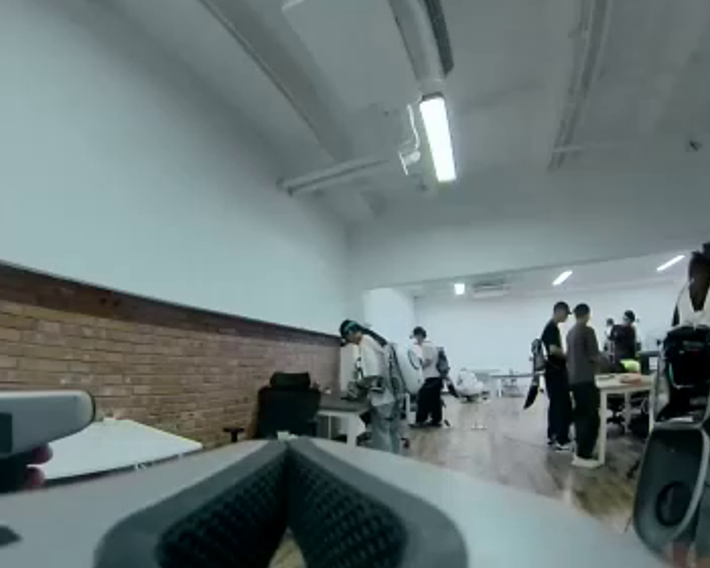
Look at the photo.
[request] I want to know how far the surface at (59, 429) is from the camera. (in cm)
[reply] ~10.0 cm
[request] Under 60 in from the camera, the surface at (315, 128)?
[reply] no
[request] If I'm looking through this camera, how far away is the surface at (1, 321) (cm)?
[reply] ~73.1 cm
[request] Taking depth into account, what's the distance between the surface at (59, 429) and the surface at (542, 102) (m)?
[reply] ~3.813 m
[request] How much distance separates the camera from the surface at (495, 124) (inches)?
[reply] ~119.3 in
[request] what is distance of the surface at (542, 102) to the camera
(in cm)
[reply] ~269.4 cm
